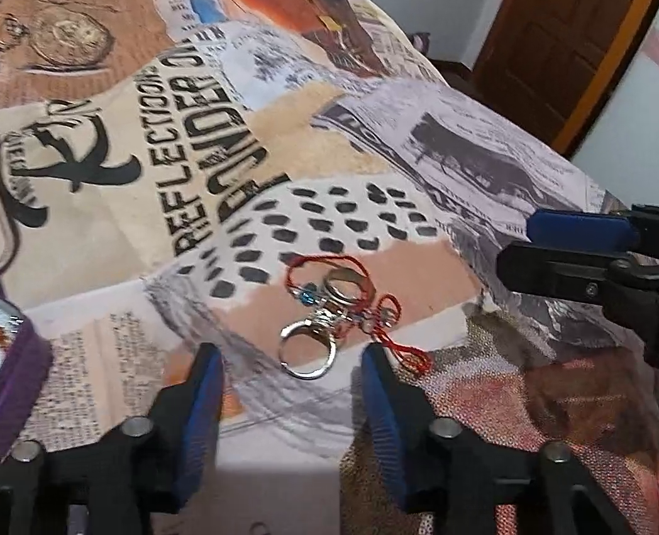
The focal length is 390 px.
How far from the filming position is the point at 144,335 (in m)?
0.158

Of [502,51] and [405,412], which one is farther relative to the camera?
[502,51]

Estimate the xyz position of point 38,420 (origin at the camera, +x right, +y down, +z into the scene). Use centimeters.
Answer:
(-12.5, 6.9, 12.3)

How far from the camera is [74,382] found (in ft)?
0.458

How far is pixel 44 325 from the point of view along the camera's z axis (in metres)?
0.152

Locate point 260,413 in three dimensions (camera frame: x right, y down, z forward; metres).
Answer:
(-0.022, 0.048, 0.120)

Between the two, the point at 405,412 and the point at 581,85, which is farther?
the point at 581,85

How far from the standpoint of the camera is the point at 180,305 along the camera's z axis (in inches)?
6.10

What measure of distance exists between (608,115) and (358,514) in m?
1.304

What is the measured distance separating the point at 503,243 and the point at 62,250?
0.843ft

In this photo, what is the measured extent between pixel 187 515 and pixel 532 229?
175 millimetres

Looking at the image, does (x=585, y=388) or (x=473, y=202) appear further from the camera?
(x=473, y=202)

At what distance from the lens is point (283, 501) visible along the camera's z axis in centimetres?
10.2

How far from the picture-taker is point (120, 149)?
213 millimetres

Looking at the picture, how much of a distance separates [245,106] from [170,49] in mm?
142

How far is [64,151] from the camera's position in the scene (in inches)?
7.72

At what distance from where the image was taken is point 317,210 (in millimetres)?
179

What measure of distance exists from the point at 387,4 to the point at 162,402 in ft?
6.254

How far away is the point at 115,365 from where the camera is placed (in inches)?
5.87

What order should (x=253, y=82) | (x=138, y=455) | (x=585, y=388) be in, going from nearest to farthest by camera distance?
(x=138, y=455) < (x=585, y=388) < (x=253, y=82)

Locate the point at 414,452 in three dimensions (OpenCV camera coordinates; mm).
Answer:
(18, 37, 71)

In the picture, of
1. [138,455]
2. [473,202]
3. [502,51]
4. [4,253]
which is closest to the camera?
[138,455]

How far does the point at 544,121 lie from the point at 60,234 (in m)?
2.050
